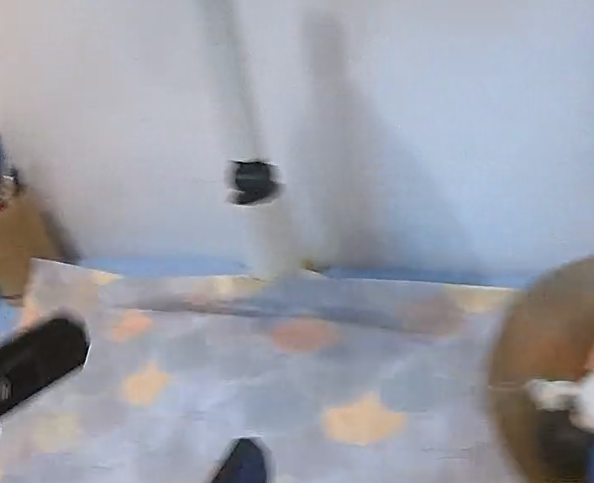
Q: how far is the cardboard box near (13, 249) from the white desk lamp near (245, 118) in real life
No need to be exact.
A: ~0.38 metres
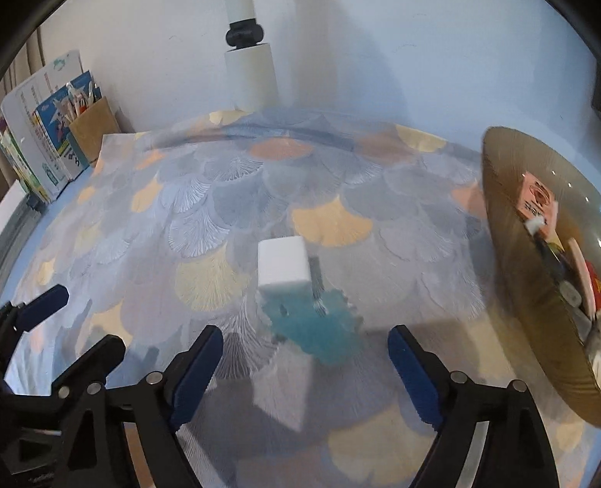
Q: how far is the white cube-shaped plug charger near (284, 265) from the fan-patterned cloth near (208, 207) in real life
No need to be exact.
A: ~0.09 metres
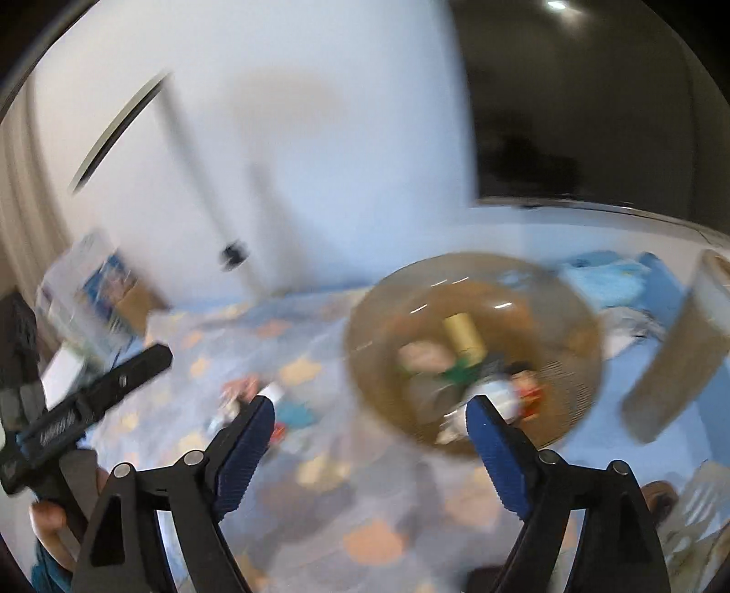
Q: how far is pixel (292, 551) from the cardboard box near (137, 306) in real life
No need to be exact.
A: ~0.61 metres
